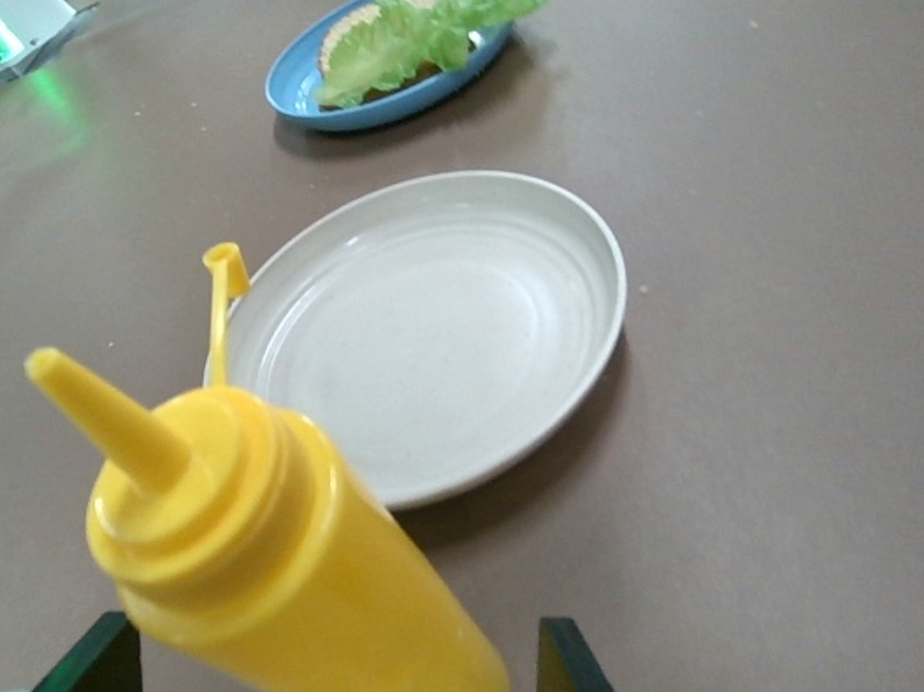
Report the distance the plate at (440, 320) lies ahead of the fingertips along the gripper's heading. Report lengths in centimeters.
17.2

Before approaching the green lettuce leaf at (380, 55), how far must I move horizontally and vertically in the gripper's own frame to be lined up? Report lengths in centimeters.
0.7 to the right / 24.6 up

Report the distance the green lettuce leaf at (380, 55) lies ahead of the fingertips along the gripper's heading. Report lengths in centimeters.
32.5

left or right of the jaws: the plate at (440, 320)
right

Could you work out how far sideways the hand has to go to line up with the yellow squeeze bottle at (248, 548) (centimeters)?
1.2 to the left

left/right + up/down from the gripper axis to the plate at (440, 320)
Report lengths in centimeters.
3.6 to the right / 7.1 up

